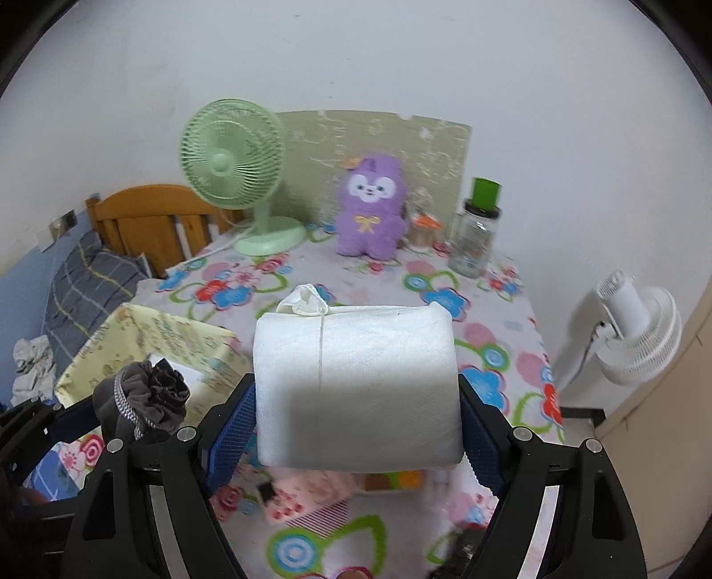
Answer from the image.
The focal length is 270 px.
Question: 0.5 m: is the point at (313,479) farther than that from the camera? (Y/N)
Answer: N

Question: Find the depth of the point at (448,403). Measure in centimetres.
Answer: Its depth is about 9.1 cm.

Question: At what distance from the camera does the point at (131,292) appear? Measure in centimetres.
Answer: Roughly 72.1 cm.

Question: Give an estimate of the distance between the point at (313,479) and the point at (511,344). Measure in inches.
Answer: About 13.1 in apart.

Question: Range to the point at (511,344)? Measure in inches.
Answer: 14.4 in.

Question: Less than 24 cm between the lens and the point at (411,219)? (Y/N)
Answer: N

